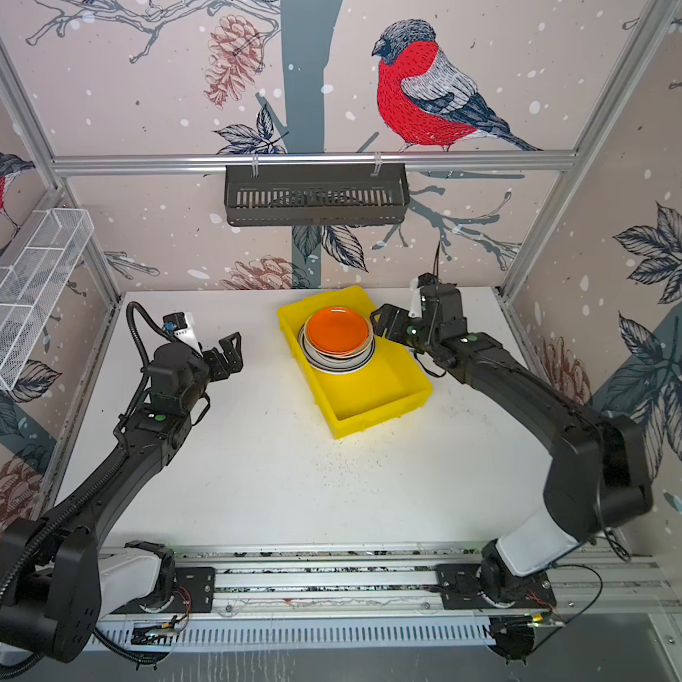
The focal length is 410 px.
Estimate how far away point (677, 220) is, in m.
0.707
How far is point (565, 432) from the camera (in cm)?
47.7
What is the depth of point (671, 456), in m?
0.724
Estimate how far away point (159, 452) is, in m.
0.581
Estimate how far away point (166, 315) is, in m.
0.725
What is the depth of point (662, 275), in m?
0.738
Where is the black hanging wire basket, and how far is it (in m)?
(258, 195), 0.969 m
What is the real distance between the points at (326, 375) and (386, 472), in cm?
25.9
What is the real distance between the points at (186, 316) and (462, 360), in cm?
47.0
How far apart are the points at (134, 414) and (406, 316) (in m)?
0.522
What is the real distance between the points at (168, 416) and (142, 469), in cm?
9.7
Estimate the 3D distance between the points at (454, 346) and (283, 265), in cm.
68.9
